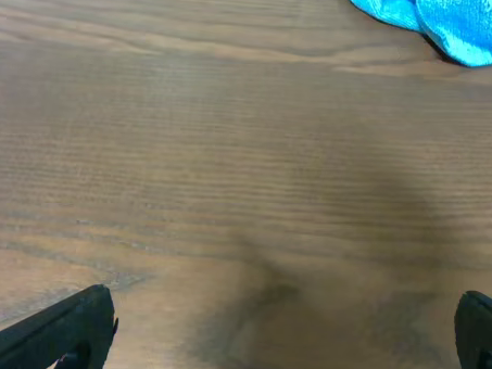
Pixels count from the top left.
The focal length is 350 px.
(1) relative position of the blue cloth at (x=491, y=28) wrt fingertips in gripper coords
Answer in a sentence.
Solution: The arm brings its fingertips to the blue cloth by translating the gripper 17.1 centimeters to the right, 7.2 centimeters up and 24.6 centimeters forward.
